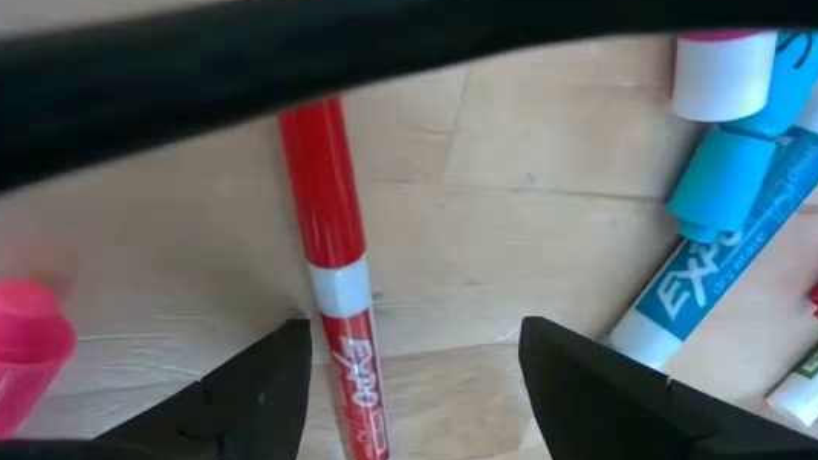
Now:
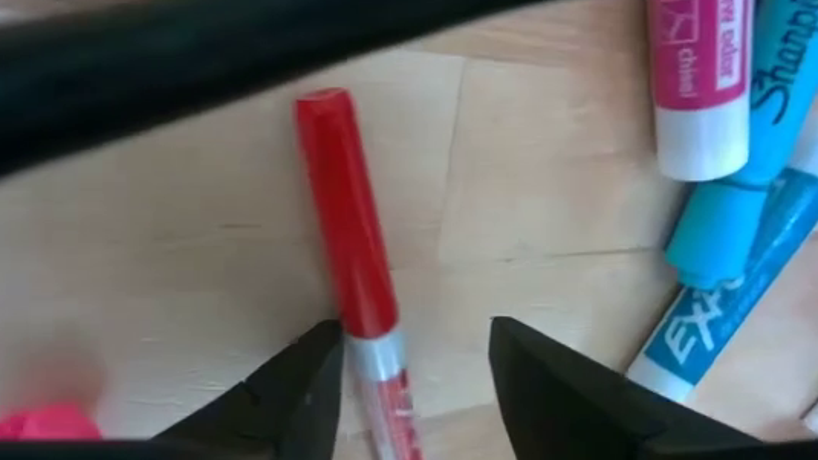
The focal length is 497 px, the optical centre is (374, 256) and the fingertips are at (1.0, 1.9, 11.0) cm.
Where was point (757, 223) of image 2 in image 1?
[762, 179]
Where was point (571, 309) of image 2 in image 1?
[568, 255]
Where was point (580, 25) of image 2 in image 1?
out of view
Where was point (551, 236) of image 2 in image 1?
[557, 169]
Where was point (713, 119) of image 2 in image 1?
[736, 54]
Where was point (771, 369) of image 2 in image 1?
[747, 341]
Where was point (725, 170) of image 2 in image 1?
[743, 110]
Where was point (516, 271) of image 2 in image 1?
[518, 203]
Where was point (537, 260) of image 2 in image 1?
[541, 194]
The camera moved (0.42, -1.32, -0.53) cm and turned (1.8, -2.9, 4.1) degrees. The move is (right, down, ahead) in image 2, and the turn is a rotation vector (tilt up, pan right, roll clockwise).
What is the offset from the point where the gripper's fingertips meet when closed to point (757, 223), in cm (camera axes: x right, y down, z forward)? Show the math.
Match in image 1: (762, 179)
Lens distortion: small
Without the rotation = (762, 179) rotated by (-1.8, 2.9, -4.1) degrees = (796, 163)
Disparity in y = 163 - 223 = -60 px
Pixels from centre = 163 - 256 = -93 px
Depth = (focal length * move down - pixels from centre * move ahead) / disparity = (497 * (-1.32) - (-93) * (-0.53)) / (-60) = (-656.04 - 49.29) / (-60) = -705.33 / (-60) = 11.8 cm
Right of the camera = (x - centre x) * depth / focal length = (757 - 374) * 11.8 / 497 = 9.1 cm
Down from the camera = (y - centre y) * depth / focal length = (223 - 256) * 11.8 / 497 = -0.8 cm
Offset = (right, down, depth) - fingertips = (9.1, -0.8, 11.8) - (1.0, 1.9, 11.0) = (8.1, -2.7, 0.8) cm
Between the fingers? no
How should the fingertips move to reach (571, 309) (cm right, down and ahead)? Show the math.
Match in image 1: (568, 255)
Lens distortion: small
Without the rotation = (568, 255) rotated by (-1.8, 2.9, -4.1) degrees = (598, 256)
Disparity in y = 256 - 309 = -53 px
Pixels from centre = 256 - 256 = 0 px
Depth = (focal length * move down - pixels from centre * move ahead) / disparity = (497 * (-1.32) - 0 * (-0.53)) / (-53) = (-656.04 - 0) / (-53) = -656.04 / (-53) = 12.4 cm
Right of the camera = (x - centre x) * depth / focal length = (571 - 374) * 12.4 / 497 = 4.9 cm
Down from the camera = (y - centre y) * depth / focal length = (309 - 256) * 12.4 / 497 = 1.3 cm
Offset = (right, down, depth) - fingertips = (4.9, 1.3, 12.4) - (1.0, 1.9, 11.0) = (3.9, -0.6, 1.4) cm
Between the fingers? no
